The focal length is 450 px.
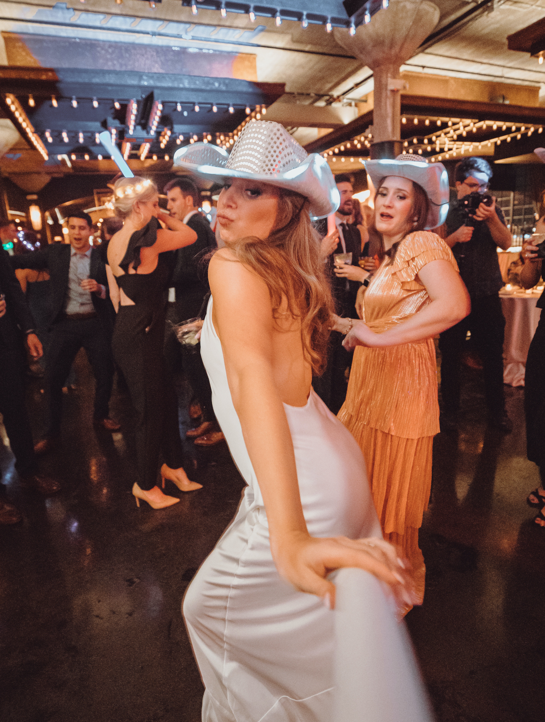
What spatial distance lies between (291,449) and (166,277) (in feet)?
7.23

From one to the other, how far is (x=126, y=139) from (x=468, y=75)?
7.09m

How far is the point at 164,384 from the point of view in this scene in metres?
2.63

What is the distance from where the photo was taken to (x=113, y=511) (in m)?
2.72

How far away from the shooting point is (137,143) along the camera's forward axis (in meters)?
9.03

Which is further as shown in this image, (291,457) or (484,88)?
(484,88)

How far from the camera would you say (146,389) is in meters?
2.54

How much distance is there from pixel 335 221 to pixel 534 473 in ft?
8.48

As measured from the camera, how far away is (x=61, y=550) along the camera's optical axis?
235cm

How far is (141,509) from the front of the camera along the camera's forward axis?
272 cm

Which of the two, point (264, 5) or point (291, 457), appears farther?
point (264, 5)

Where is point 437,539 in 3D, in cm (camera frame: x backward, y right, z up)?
(-231, 85, -91)

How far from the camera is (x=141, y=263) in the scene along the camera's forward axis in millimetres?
2469

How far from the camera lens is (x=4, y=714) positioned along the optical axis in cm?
148

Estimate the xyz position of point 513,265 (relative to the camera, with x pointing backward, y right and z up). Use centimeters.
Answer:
(-614, 328, 130)

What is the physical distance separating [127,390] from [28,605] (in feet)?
11.2

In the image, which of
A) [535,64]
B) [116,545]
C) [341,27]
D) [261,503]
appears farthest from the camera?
[535,64]

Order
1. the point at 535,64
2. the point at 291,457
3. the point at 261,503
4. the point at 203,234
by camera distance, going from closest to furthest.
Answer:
the point at 291,457, the point at 261,503, the point at 203,234, the point at 535,64

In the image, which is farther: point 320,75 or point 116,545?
point 320,75

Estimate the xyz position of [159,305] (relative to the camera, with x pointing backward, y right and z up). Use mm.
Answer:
(-2582, -649, 315)

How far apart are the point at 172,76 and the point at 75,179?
892 centimetres

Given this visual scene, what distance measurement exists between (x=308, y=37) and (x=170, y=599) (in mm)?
8052

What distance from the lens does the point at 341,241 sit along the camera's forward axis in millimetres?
3988
